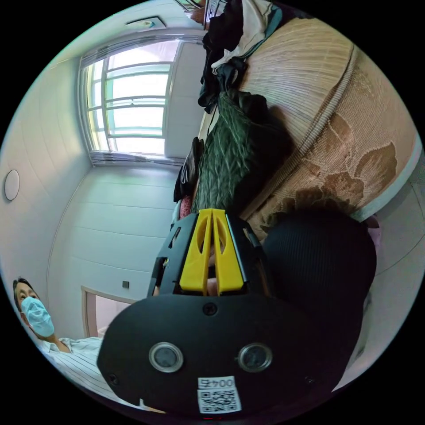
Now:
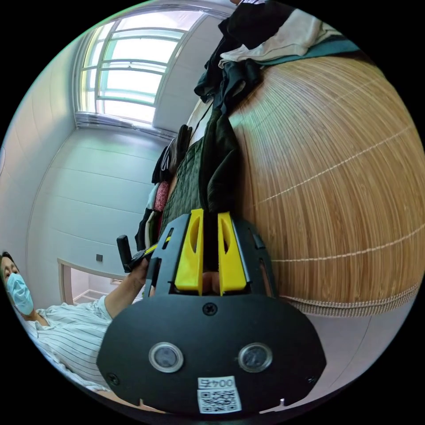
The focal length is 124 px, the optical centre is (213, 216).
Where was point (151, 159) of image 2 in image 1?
[169, 186]
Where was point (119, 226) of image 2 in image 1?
[144, 251]
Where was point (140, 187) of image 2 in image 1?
[161, 213]
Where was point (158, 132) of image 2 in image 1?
[171, 161]
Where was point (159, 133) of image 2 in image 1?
[172, 161]
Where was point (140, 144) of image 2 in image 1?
[156, 175]
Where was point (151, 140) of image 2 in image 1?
[166, 170]
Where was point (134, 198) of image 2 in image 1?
[157, 224]
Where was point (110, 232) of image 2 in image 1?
[134, 258]
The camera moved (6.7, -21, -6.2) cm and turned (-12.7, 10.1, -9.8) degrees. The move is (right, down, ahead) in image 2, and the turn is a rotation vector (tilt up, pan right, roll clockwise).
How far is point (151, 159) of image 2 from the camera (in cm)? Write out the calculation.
Match in image 1: (169, 186)
Lens distortion: too large to triangulate
Estimated depth: about 244.9 cm
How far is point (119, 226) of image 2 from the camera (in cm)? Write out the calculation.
Match in image 1: (144, 251)
Lens distortion: too large to triangulate
Estimated depth: about 188.4 cm
